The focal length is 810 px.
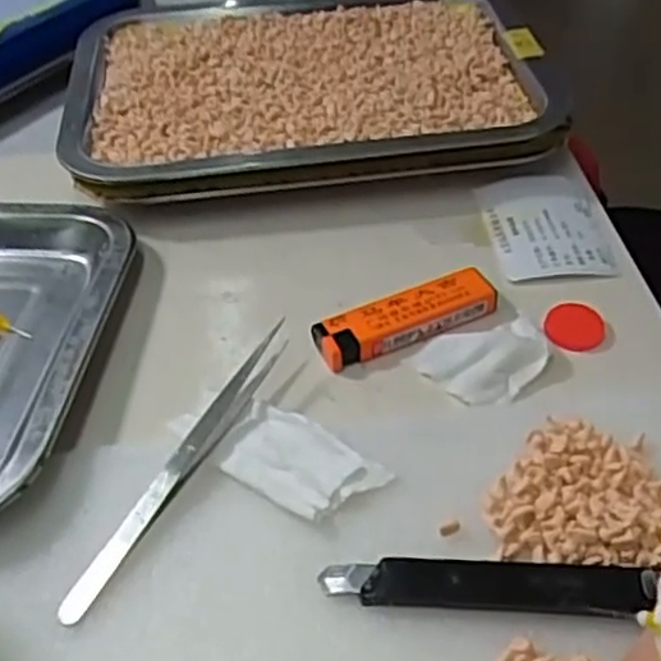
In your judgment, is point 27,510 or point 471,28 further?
point 471,28

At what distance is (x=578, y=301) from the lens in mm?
361

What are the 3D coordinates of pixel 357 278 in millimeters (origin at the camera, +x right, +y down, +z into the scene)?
(13, -25, 382)

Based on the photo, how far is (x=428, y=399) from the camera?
0.325m

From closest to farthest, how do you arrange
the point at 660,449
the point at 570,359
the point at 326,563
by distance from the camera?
the point at 326,563 < the point at 660,449 < the point at 570,359

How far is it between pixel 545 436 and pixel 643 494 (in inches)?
1.52

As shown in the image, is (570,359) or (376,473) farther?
(570,359)

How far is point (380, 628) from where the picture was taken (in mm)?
254

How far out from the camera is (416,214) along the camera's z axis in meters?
0.409

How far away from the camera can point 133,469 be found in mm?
299

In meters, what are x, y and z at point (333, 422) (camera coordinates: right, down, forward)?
(0.001, 0.036, 0.316)

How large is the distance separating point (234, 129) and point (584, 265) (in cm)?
18.9

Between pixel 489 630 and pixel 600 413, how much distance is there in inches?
4.02

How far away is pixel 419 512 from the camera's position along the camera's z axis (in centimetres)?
28.3

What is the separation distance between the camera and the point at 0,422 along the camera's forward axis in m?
0.317

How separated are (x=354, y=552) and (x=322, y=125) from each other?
23.0 centimetres

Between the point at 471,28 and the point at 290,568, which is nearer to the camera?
the point at 290,568

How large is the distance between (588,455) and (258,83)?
0.277m

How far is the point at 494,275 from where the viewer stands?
14.85 inches

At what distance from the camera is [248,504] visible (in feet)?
0.934

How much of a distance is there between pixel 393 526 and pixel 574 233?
18.5 cm

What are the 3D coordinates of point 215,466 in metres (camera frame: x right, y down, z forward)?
(-0.042, 0.050, 0.295)

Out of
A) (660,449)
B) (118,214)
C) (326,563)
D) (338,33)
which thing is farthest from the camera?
(338,33)
